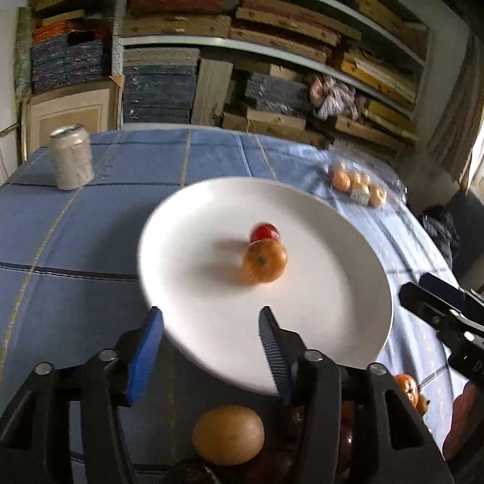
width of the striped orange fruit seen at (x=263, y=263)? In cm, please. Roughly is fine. 4
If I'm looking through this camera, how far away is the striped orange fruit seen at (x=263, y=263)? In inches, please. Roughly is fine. 7
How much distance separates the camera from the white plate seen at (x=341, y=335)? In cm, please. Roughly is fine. 18
